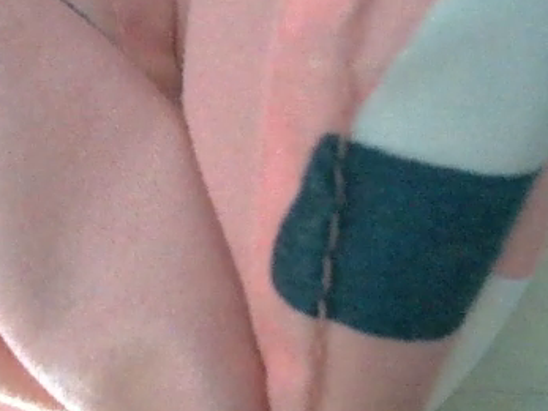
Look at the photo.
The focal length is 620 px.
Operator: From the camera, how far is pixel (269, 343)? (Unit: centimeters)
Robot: 7.3
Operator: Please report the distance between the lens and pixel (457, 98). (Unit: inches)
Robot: 2.7
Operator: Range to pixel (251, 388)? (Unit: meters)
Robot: 0.075
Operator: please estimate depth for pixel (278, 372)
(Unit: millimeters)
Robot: 71
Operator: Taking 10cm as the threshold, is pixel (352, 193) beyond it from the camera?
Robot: no
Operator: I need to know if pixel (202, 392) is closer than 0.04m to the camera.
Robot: no
